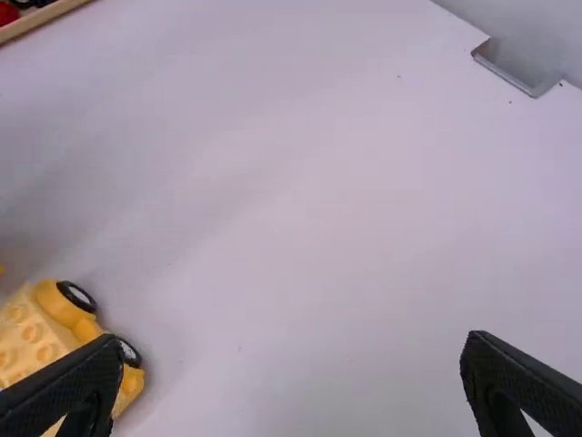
point (161, 15) range from camera - 350 mm
estimated depth of point (5, 232) - 262 mm
point-to-point distance point (237, 377)–point (269, 67) - 244 mm
point (331, 298) camera distance - 218 mm
